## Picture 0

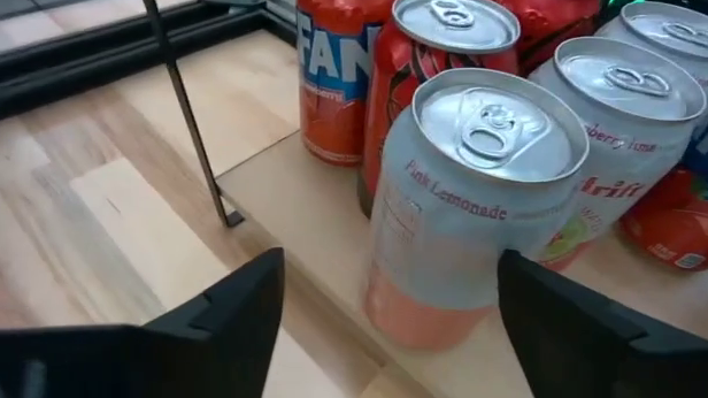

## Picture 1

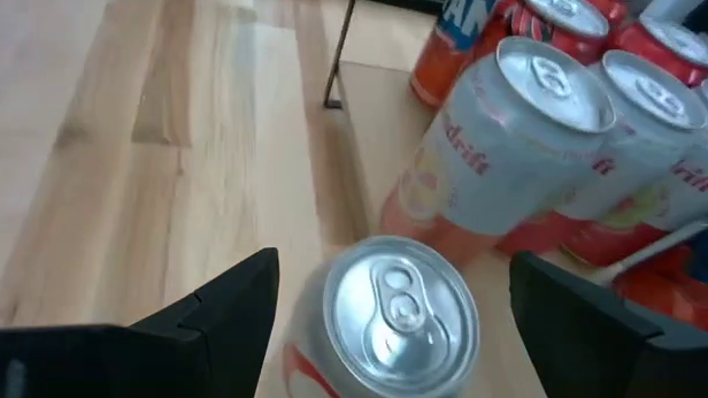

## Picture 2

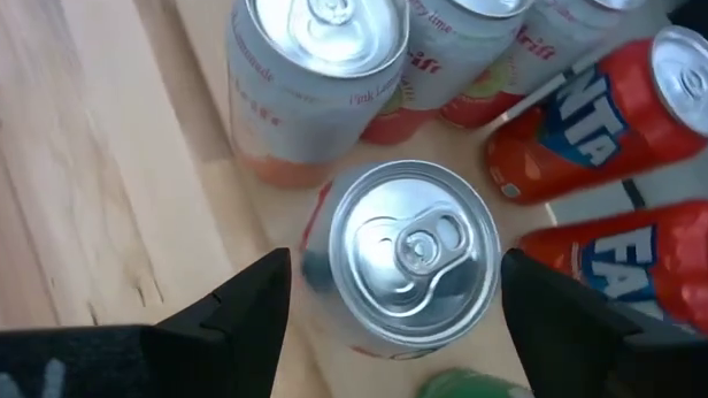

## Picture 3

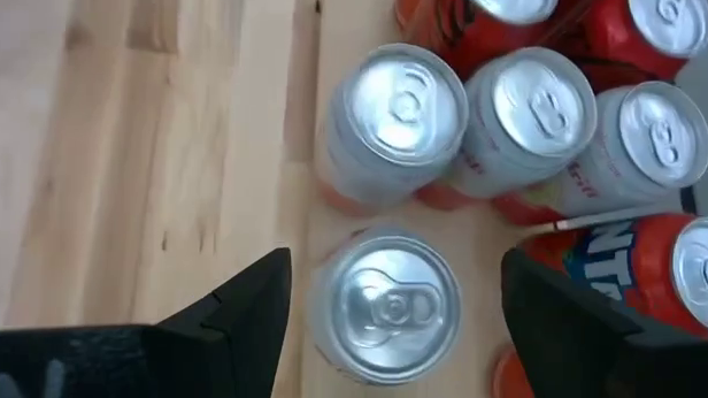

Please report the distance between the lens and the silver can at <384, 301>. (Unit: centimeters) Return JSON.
{"value_cm": 13.9}
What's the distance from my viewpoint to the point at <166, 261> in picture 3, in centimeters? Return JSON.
{"value_cm": 28.3}
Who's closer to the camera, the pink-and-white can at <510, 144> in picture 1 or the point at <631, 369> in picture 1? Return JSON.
{"value": "point at <631, 369> in picture 1"}
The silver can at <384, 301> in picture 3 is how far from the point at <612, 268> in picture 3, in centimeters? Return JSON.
{"value_cm": 13.5}
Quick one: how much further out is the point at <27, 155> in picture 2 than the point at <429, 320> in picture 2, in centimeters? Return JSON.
{"value_cm": 13.0}
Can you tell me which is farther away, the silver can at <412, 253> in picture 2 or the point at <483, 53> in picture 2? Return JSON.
{"value": "point at <483, 53> in picture 2"}
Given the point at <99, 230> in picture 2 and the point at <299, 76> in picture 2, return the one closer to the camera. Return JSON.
{"value": "point at <299, 76> in picture 2"}
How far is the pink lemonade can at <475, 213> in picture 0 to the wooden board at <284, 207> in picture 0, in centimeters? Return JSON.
{"value_cm": 15.6}
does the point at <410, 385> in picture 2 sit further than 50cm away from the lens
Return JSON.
{"value": false}
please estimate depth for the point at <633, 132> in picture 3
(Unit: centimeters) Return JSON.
{"value_cm": 17.6}
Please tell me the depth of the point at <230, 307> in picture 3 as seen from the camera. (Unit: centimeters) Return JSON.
{"value_cm": 6.8}
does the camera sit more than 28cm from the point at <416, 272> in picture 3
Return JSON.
{"value": false}
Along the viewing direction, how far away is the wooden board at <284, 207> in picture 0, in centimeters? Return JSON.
{"value_cm": 23.6}
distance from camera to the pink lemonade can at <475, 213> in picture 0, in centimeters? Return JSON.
{"value_cm": 10.0}
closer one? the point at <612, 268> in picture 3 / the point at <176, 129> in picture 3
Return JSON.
{"value": "point at <612, 268> in picture 3"}
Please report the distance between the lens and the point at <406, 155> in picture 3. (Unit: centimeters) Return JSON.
{"value_cm": 15.6}
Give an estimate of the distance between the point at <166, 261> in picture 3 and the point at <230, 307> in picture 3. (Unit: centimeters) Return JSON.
{"value_cm": 24.7}
